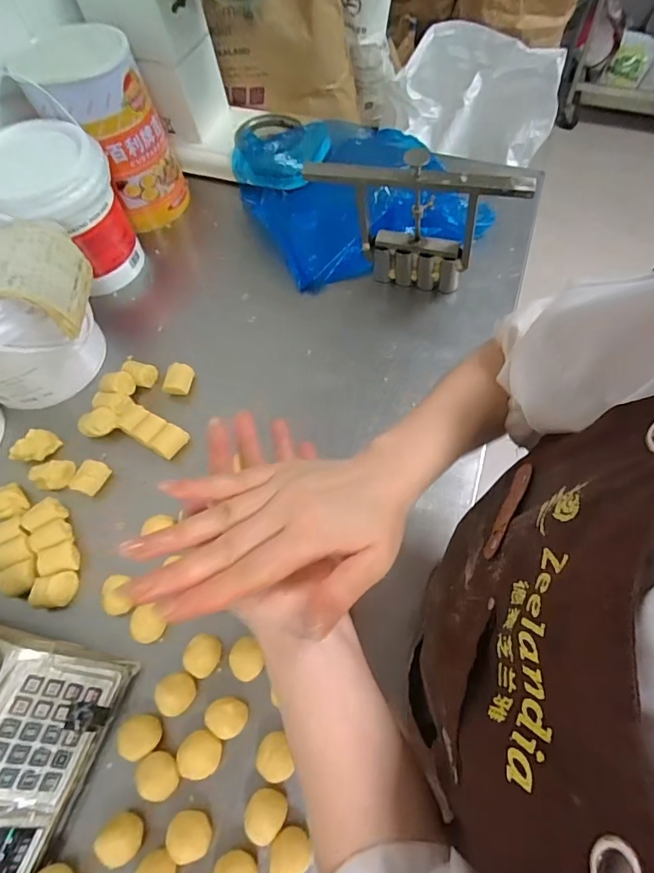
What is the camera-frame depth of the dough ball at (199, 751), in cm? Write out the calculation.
Edge pixels: (199, 729), (199, 780)
Real span across the line of sight ≈ 5.6 cm
Span in pixels = 780 − 729 = 51 px
Focal length ≈ 460 px
Depth = focal length × real span ÷ span in pixels = 460 × 5.6 ÷ 51 = 50.5 cm
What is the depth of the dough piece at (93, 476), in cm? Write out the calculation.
Edge pixels: (100, 461), (81, 494)
Real span across the line of sight ≈ 5.3 cm
Span in pixels = √((100 − 81)² + (494 − 461)²) = 38 px
Depth = focal length × real span ÷ span in pixels = 460 × 5.3 ÷ 38 = 64.2 cm
